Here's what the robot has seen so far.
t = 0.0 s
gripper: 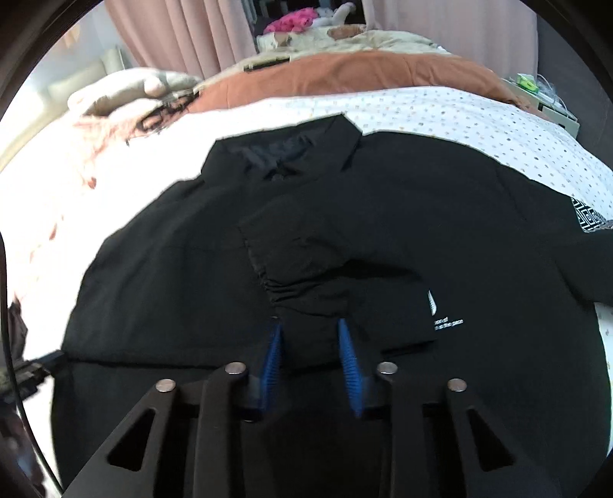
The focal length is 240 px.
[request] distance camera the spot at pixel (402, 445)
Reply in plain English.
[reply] Around 4.5 centimetres.
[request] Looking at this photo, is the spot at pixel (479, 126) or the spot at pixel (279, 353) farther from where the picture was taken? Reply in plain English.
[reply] That would be the spot at pixel (479, 126).
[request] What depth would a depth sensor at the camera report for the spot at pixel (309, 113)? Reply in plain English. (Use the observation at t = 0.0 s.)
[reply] Its depth is about 32.8 centimetres.
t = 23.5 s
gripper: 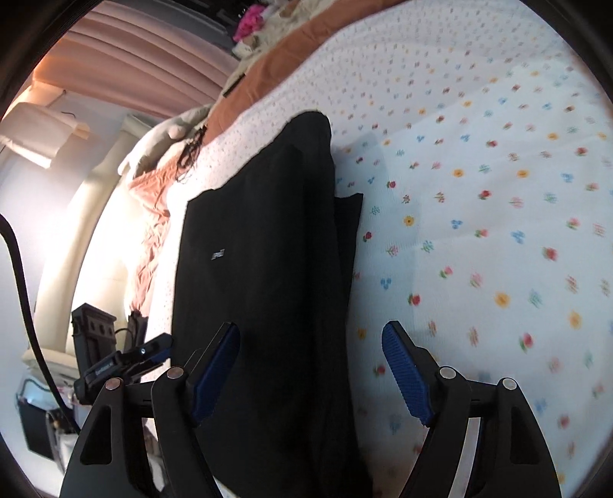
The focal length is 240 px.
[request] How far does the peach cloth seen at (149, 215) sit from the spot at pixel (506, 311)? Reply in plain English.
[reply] ~115.6 centimetres
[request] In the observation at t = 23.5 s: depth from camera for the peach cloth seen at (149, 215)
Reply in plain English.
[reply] 87.8 centimetres from the camera.
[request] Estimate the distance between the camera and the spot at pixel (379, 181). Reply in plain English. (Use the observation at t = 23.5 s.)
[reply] The depth is 16.5 centimetres.
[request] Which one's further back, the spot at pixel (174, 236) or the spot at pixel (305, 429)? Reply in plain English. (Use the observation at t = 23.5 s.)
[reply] The spot at pixel (174, 236) lies farther out.
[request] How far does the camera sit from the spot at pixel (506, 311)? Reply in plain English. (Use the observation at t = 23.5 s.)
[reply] I'd say 8.3 centimetres.
